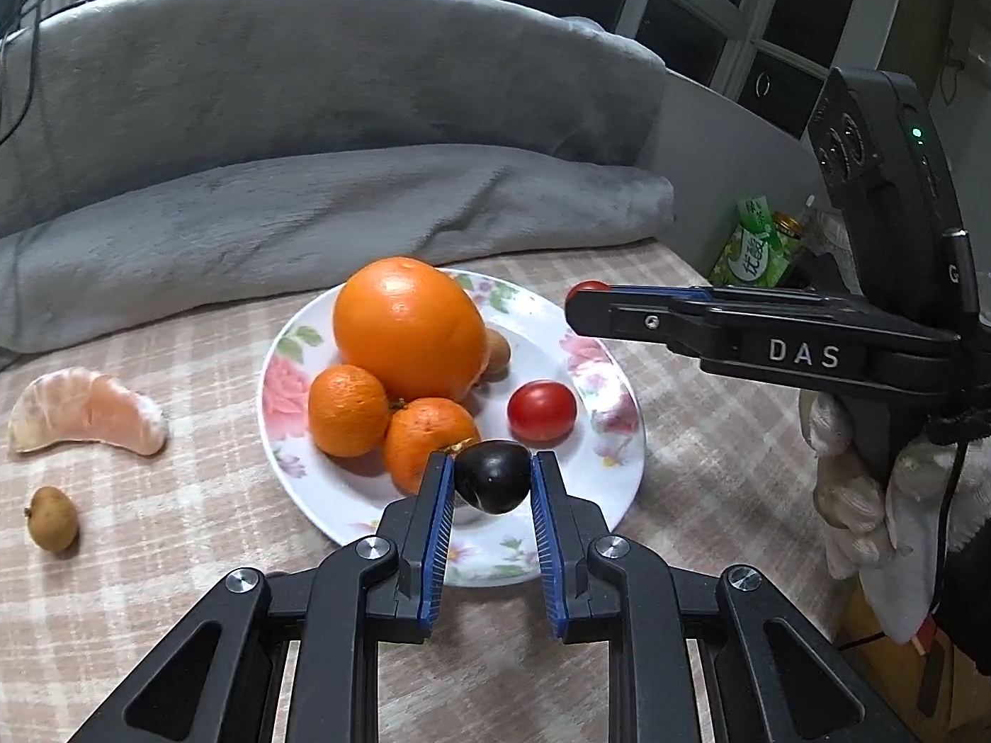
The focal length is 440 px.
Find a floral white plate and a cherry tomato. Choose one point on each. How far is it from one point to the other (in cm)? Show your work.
Floral white plate: pixel (345, 496), depth ≈ 15.4 cm
Cherry tomato: pixel (542, 407), depth ≈ 20.1 cm
Offset in the image plane ≈ 8.5 cm
Depth offset = 20.1 - 15.4 = 4.7 cm
Straight-line distance = sqrt(offset in the image plane^2 + depth offset^2) = sqrt(8.5^2 + 4.7^2) = 9.7 cm
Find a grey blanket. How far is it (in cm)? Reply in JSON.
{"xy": [262, 228], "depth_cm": 23.2}
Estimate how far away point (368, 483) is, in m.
0.174
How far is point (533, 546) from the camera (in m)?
0.154
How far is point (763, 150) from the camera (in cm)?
56.6
